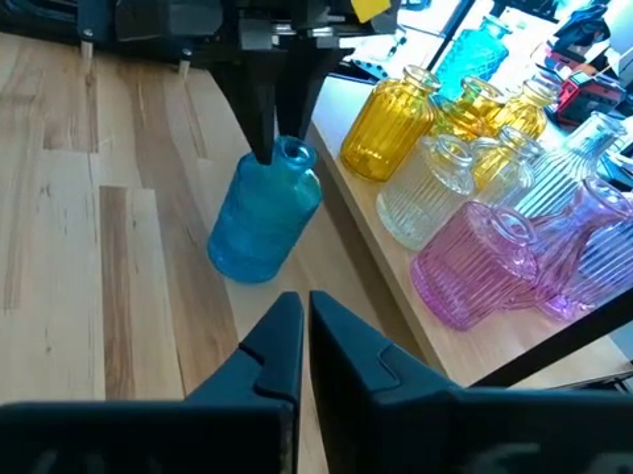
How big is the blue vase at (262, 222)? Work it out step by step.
Actual size ~ 11.0 cm
Endpoints: (240, 280), (296, 140)
Size in pixels = sqrt((296 - 240)**2 + (280 - 140)**2) = 151 px
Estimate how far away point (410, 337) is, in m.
0.35
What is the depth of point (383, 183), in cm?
40.1
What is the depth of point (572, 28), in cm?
385.8
